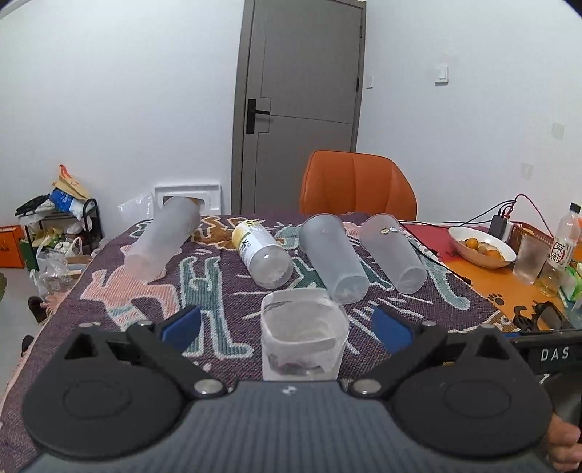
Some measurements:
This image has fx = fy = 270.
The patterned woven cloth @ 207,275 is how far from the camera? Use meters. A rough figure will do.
That's 0.39 m.
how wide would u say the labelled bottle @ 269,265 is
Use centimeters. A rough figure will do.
Looks like 5 cm.
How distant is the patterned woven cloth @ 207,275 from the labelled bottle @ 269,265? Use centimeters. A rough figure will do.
Around 10 cm.
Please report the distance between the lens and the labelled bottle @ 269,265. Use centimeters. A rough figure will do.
The camera is 36 cm from the labelled bottle @ 269,265.
